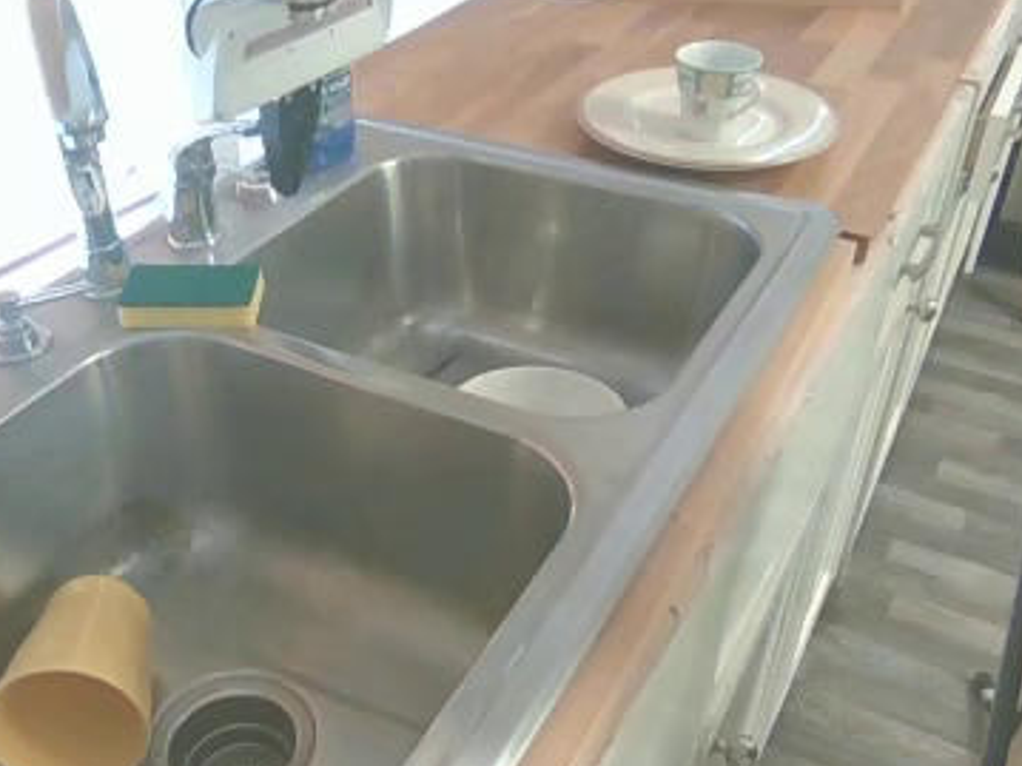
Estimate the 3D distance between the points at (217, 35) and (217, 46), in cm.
0.7
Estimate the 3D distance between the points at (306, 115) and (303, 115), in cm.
0.4
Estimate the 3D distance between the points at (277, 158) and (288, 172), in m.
0.014
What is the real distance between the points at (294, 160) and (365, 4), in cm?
13.0
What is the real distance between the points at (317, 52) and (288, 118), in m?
0.054
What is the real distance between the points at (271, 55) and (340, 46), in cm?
7.7
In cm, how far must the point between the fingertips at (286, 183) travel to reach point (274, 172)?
1.7
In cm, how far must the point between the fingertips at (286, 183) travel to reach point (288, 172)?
2.5
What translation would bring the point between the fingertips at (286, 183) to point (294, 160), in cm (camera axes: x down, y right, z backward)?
-1.4, 0.9, 2.4
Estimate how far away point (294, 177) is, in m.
0.887
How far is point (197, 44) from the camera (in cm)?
74.4
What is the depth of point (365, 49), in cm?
87.3
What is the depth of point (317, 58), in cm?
82.9
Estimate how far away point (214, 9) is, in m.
0.741
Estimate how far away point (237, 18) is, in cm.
74.3
